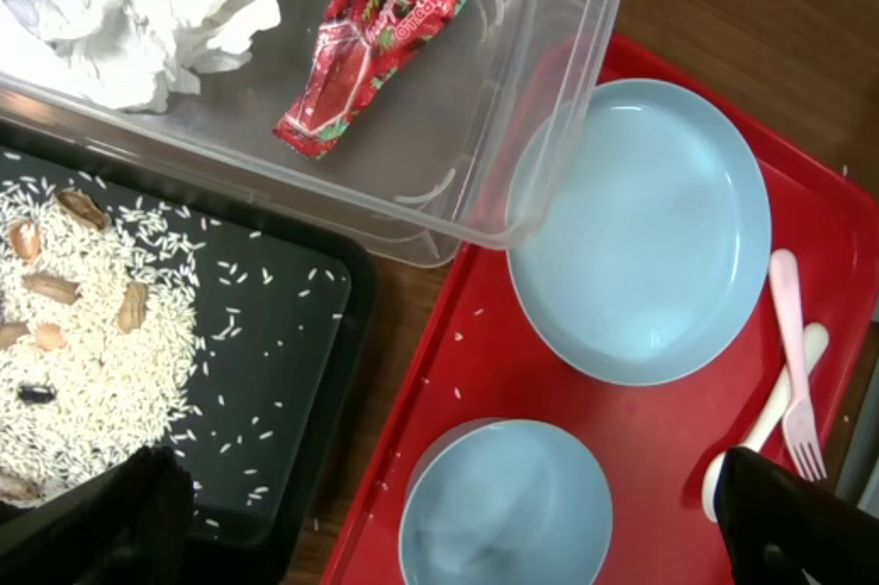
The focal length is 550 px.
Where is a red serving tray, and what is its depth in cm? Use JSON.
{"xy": [655, 433], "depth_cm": 36.1}
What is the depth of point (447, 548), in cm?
32.4
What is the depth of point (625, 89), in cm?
33.4
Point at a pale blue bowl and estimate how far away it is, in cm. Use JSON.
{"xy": [503, 509], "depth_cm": 33.3}
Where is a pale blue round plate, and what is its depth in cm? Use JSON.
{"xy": [640, 229], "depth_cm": 35.0}
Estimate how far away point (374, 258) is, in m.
0.309
